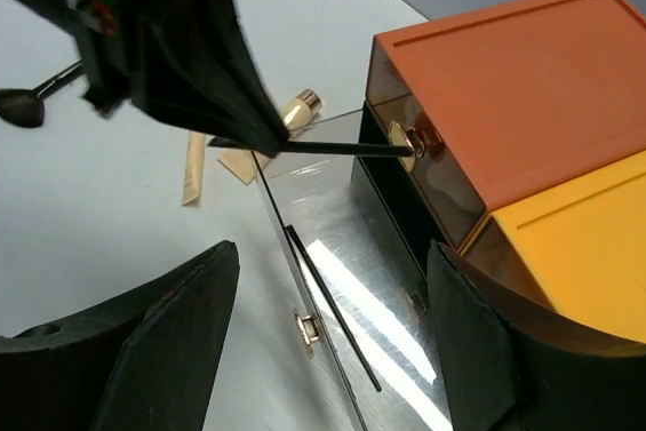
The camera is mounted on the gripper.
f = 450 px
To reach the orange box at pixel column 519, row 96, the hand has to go right.
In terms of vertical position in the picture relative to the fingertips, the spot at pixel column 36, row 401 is further down.
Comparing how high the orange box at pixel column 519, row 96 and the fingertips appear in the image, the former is higher.
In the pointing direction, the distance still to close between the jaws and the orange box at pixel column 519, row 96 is 18.3 centimetres.
